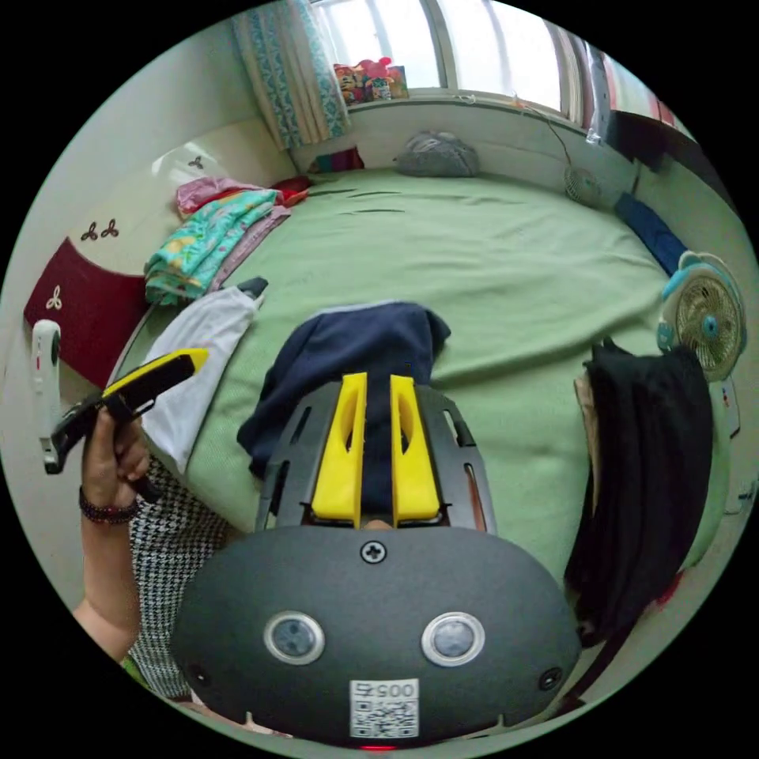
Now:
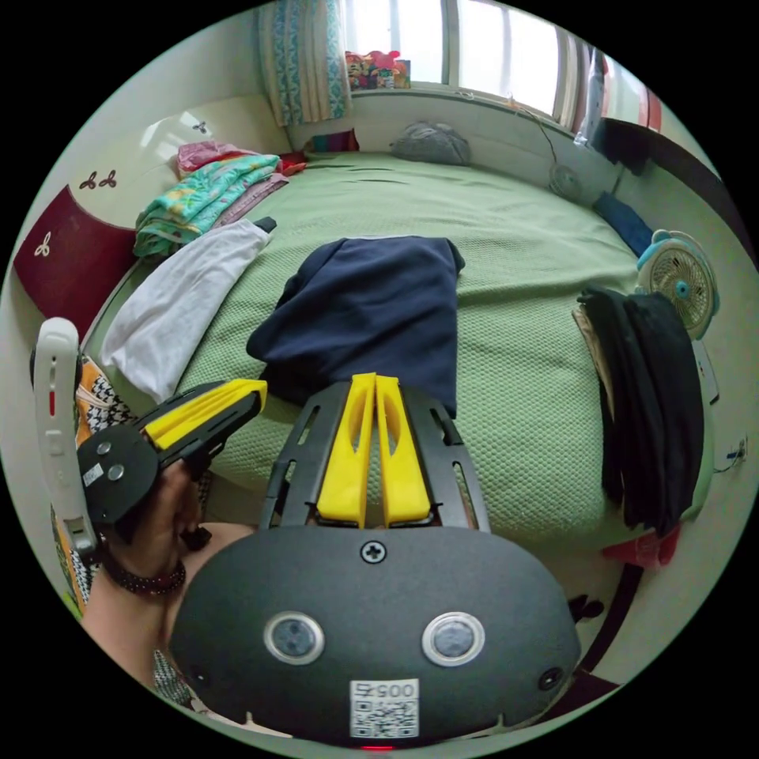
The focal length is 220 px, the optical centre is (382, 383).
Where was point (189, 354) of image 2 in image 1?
[197, 427]
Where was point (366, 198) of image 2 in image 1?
[359, 240]
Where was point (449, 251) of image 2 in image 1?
[427, 326]
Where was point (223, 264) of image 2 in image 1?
[216, 340]
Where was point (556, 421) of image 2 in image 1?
[523, 520]
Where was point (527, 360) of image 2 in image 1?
[505, 453]
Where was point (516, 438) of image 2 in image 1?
hidden
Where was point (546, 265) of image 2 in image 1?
[553, 313]
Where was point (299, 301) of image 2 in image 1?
[274, 400]
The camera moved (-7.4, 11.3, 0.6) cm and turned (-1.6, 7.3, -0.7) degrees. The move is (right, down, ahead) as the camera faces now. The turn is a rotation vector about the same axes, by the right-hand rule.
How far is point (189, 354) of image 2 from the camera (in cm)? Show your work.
In image 1: (197, 427)
Lens distortion: too large to triangulate
Depth: about 26.3 cm
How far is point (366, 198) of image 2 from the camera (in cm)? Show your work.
In image 1: (359, 240)
Lens distortion: too large to triangulate
Depth: about 47.5 cm
